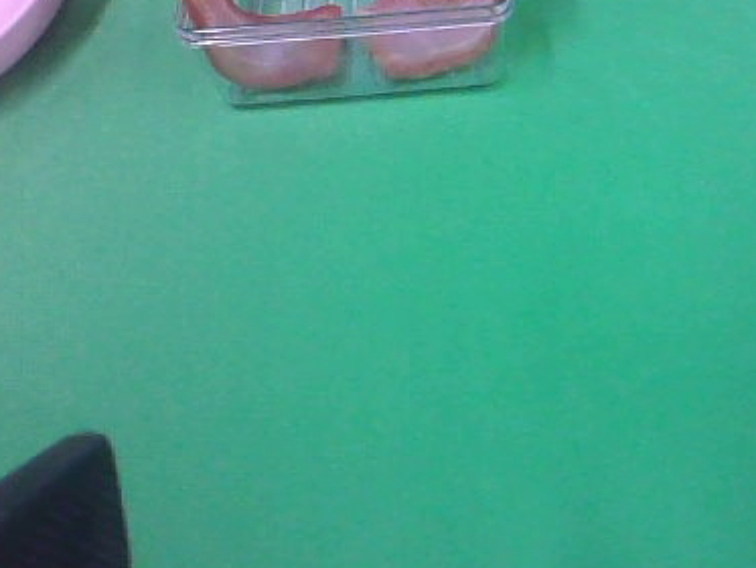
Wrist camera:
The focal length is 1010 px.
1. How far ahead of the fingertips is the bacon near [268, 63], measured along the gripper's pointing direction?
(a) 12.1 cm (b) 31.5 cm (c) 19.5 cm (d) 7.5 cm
b
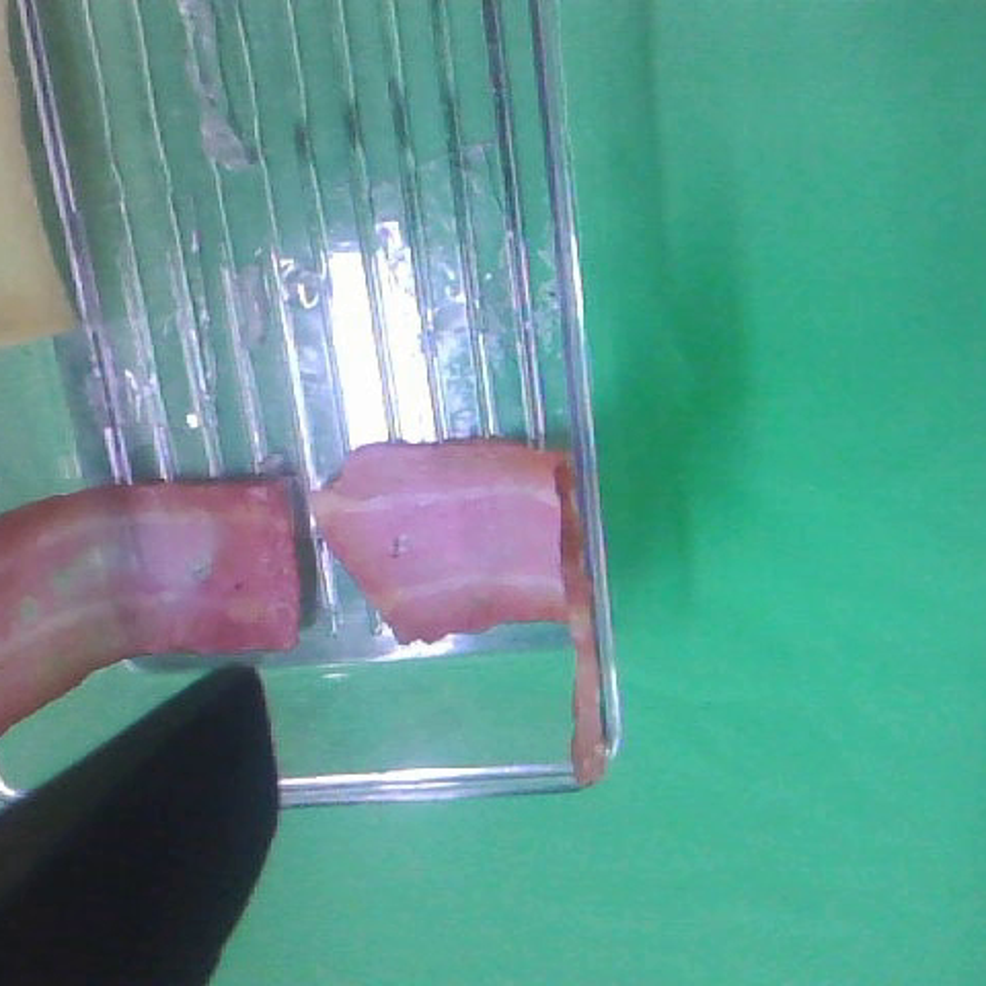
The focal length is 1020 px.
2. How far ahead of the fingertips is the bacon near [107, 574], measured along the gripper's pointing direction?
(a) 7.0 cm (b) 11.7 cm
b
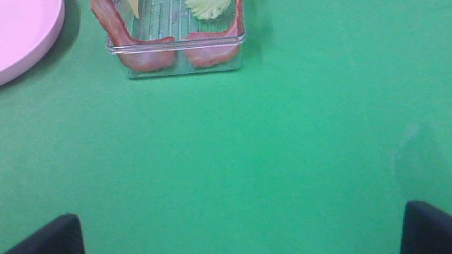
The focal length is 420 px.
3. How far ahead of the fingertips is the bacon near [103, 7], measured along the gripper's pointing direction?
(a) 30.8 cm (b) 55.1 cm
a
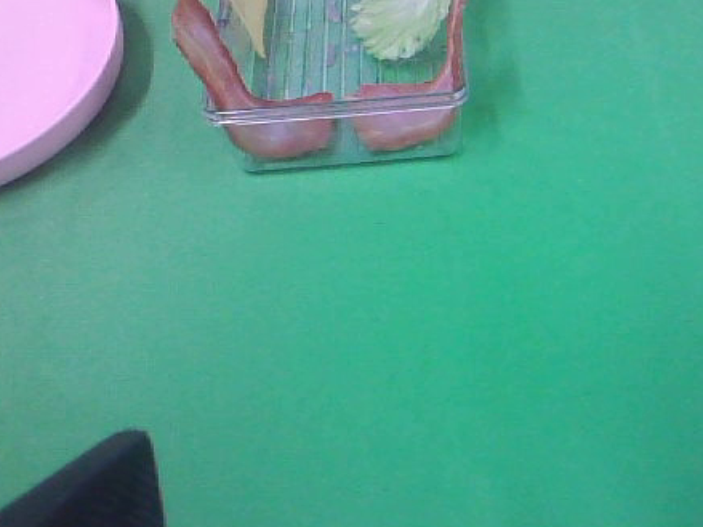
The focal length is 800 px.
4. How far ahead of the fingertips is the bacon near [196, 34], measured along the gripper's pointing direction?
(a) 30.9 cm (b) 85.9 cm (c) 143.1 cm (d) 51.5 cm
a
